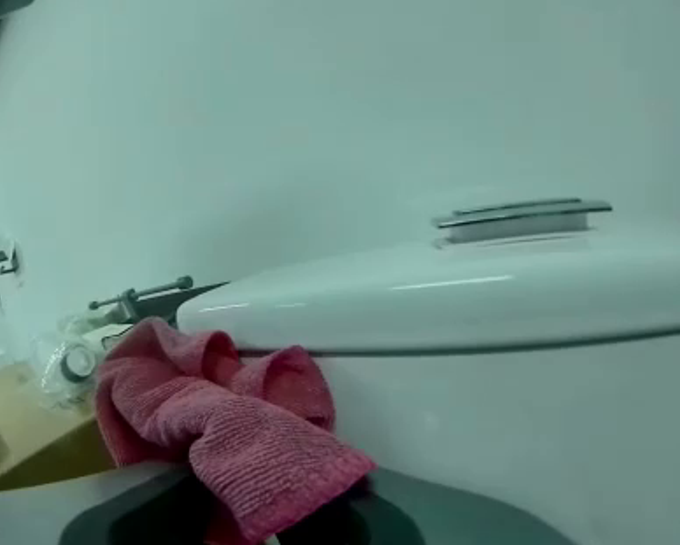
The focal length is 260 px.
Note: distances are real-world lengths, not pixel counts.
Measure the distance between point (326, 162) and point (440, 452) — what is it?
0.952 ft

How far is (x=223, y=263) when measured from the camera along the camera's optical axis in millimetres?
362

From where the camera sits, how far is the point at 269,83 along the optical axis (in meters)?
0.299

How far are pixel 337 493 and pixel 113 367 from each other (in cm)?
10.9

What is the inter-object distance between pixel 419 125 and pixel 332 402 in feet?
0.917

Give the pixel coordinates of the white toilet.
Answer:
[533, 304]

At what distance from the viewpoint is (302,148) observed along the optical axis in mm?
307

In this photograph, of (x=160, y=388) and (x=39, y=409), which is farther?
(x=39, y=409)

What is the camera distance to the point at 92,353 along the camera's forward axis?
0.207 metres

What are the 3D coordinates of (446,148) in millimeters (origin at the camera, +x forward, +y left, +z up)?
(272, -111, 125)

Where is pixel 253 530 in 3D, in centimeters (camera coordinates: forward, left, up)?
(4.9, 1.8, -6.9)

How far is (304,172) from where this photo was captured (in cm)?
31.2

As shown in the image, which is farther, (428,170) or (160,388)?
(428,170)

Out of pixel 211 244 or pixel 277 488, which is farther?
pixel 211 244

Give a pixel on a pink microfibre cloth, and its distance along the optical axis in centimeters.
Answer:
(218, 426), 6.5 centimeters

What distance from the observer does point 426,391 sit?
9.6cm

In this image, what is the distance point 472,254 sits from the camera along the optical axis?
10.7 cm

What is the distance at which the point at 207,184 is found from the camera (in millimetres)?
345

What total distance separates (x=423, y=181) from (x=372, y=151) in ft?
0.199
